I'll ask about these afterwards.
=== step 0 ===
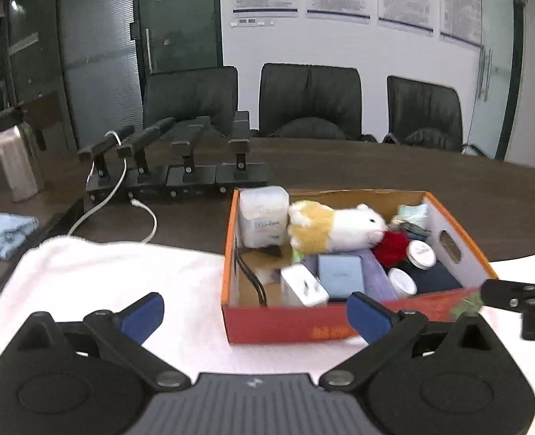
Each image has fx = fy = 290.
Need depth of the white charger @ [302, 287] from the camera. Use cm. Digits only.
28.2
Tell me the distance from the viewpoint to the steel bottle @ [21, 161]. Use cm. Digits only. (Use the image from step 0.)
54.8
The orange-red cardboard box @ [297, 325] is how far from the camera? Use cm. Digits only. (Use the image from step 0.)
26.1
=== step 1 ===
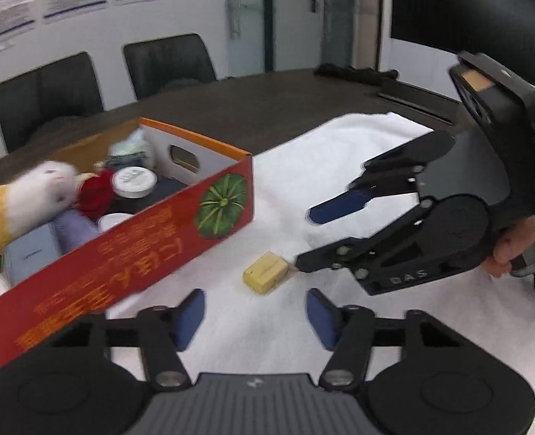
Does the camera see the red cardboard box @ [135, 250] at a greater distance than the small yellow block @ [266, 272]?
Nope
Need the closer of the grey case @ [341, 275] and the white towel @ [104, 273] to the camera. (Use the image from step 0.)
grey case
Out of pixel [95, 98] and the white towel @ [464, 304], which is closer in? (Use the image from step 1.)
white towel @ [464, 304]
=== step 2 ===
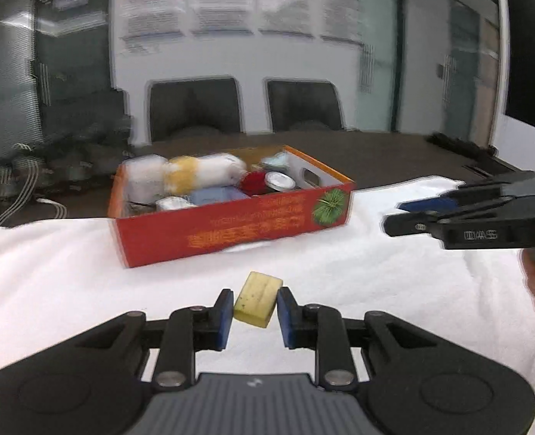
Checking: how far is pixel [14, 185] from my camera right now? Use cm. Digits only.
46.4
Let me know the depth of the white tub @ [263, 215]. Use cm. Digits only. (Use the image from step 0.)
38.4
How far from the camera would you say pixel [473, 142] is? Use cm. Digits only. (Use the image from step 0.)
252.4
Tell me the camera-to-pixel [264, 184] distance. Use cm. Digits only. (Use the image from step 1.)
32.4
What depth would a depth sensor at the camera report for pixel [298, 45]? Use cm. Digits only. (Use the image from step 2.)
260.1
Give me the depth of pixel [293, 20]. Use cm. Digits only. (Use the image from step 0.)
216.5
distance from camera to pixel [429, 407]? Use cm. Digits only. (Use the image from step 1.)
4.4
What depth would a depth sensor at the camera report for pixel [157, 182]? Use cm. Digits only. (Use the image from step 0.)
52.7
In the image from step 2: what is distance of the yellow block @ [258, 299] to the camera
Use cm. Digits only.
13.7
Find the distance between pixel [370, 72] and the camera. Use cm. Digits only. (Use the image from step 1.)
93.2
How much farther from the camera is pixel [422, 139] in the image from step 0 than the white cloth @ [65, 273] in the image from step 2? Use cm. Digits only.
102.8
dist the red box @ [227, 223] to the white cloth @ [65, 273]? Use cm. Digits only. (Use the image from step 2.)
22.4
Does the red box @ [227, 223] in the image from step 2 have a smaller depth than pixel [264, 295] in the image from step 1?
Nope
